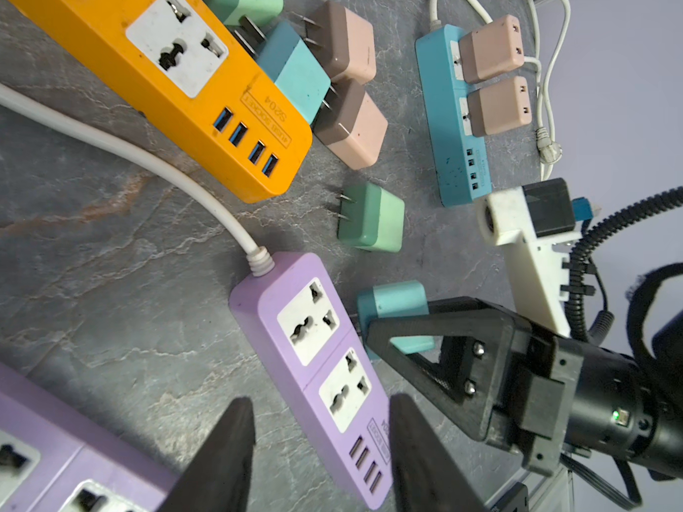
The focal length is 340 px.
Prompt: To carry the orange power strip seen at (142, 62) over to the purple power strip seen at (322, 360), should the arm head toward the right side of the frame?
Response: Yes.

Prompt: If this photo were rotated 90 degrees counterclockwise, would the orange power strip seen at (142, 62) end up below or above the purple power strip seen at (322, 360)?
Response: Below.

